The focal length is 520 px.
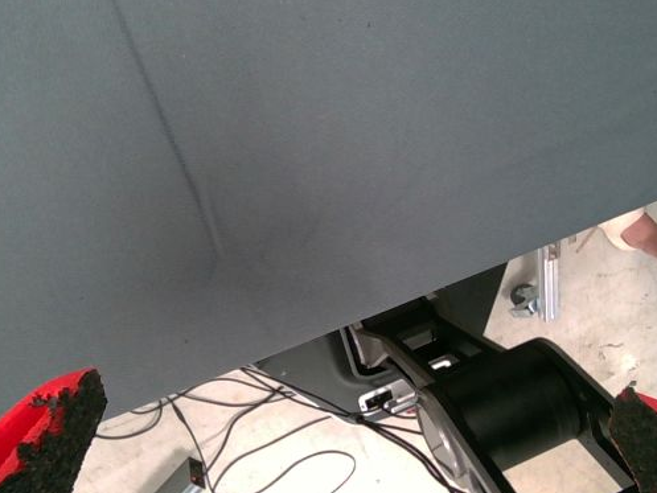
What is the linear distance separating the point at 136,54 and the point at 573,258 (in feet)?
5.219

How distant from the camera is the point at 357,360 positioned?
38.96 inches

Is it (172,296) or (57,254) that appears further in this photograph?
(172,296)

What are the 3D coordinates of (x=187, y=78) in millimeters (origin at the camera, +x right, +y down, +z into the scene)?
(-61, -72, 223)

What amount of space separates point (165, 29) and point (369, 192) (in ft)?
0.395

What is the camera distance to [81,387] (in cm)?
8.4

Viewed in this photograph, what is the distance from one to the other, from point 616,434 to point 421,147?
0.629 ft

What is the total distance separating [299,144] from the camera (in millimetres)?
249

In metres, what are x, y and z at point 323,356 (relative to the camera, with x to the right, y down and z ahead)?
(-0.011, 0.213, 0.992)

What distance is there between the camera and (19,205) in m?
0.221

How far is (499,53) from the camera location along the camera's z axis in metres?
0.263

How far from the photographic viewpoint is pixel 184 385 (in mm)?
276

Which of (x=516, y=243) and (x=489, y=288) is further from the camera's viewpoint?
(x=489, y=288)

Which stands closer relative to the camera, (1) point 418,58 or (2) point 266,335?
(1) point 418,58

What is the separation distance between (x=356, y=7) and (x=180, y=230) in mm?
129

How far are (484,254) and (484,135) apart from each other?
2.71 inches

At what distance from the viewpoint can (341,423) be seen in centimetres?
155.1

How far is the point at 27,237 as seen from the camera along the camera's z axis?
226 mm

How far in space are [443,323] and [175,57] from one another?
729 millimetres

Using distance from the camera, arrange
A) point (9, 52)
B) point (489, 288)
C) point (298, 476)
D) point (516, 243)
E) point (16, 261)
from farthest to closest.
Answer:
point (298, 476) → point (489, 288) → point (516, 243) → point (16, 261) → point (9, 52)

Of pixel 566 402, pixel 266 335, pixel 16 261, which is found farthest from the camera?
pixel 566 402

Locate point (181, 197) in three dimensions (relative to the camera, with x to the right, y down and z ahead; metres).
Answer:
(-0.069, -0.023, 0.241)

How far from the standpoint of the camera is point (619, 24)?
278mm
